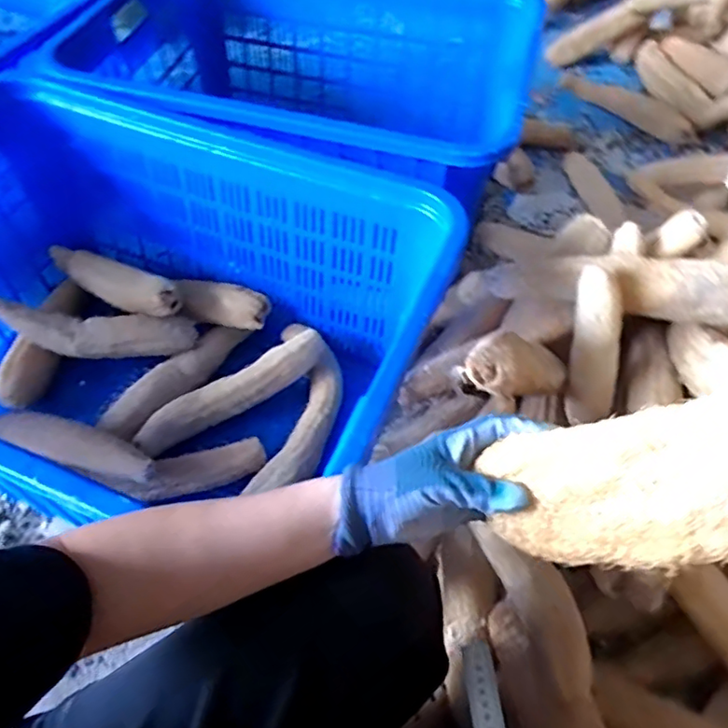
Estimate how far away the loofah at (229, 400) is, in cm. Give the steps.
Edge pixels: (136, 445), (326, 344)
Actual size ≈ 36.2 cm
Apparent size = √((326 - 136)² + (445 - 344)²) = 215 px
Focal length ≈ 610 px
Depth = focal length × actual size / apparent size = 610 × 36.2 / 215 = 102.7 cm
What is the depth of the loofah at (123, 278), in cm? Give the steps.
Edge pixels: (50, 257), (182, 302)
Actual size ≈ 25.0 cm
Apparent size = √((182 - 50)² + (302 - 257)²) = 139 px
Depth = focal length × actual size / apparent size = 610 × 25.0 / 139 = 109.7 cm
